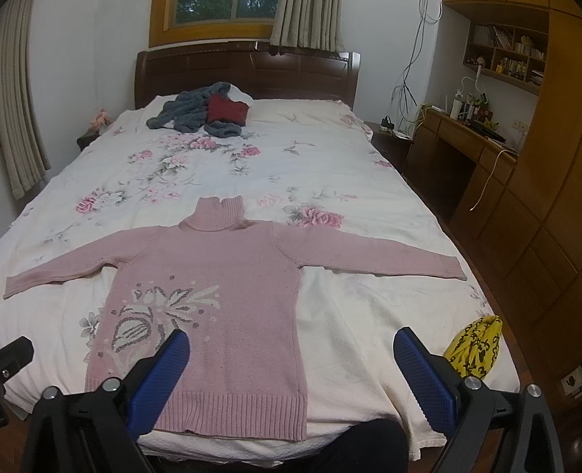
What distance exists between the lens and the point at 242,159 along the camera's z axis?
1.054 metres

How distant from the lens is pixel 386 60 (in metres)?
1.754

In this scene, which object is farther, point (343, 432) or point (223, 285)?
point (223, 285)

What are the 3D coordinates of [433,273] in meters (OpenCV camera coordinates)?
(0.381, 0.093, 0.595)

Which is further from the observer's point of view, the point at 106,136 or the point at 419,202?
the point at 106,136

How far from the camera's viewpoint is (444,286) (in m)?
0.561

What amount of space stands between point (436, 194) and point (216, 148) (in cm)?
188.6

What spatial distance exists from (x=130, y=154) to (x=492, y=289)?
231.5cm

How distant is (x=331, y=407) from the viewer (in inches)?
13.69

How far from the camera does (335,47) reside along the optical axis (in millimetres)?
1594

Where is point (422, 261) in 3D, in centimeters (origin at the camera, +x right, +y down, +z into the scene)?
(36.0, 6.3, 62.9)

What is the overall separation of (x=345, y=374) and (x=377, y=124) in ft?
7.279

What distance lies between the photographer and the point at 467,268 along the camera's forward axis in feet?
2.087

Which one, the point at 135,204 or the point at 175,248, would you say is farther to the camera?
the point at 135,204

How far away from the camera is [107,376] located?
32.6 centimetres

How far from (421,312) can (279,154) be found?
87.6 centimetres

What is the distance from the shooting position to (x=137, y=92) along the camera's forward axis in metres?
1.561

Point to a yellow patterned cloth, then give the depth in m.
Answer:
(475, 350), 0.374 m
